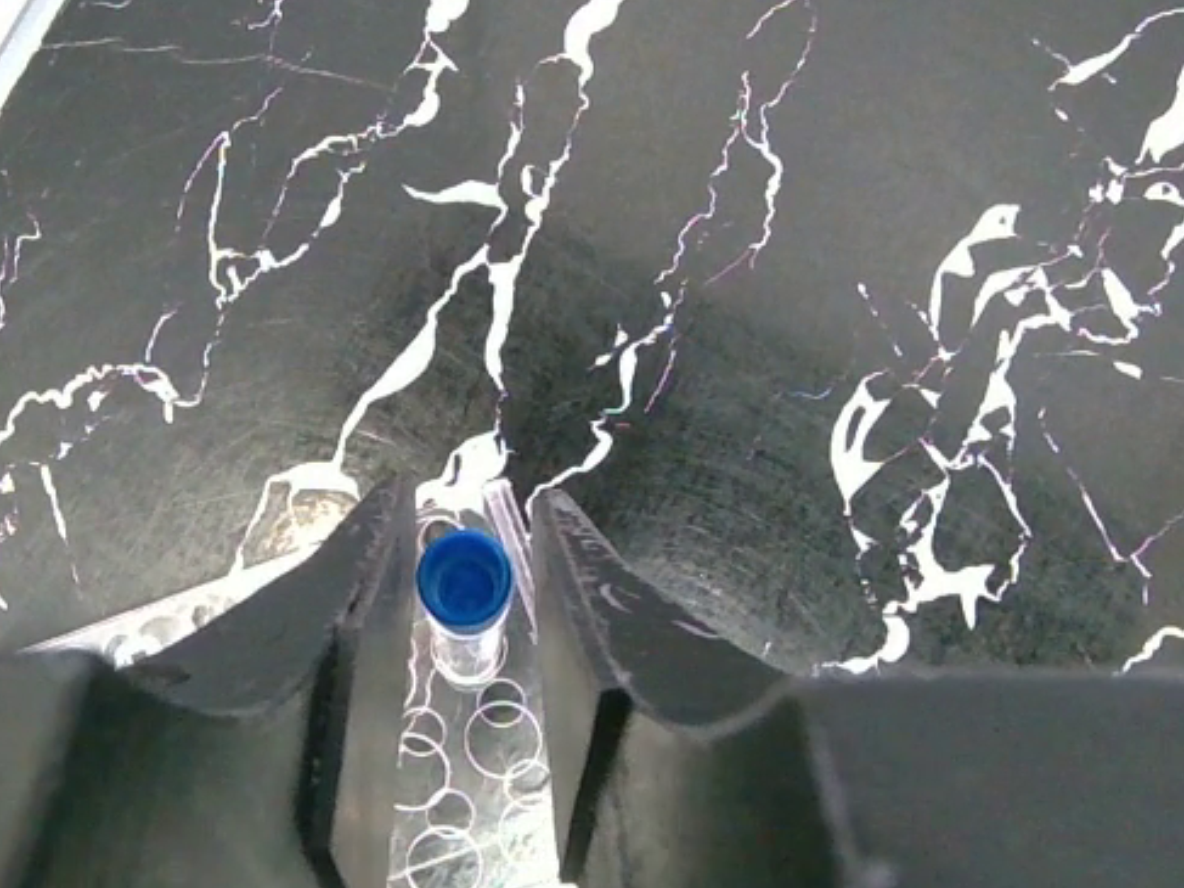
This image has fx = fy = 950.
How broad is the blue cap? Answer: It measures about 0.5 in.
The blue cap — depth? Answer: Approximately 5.1 in.
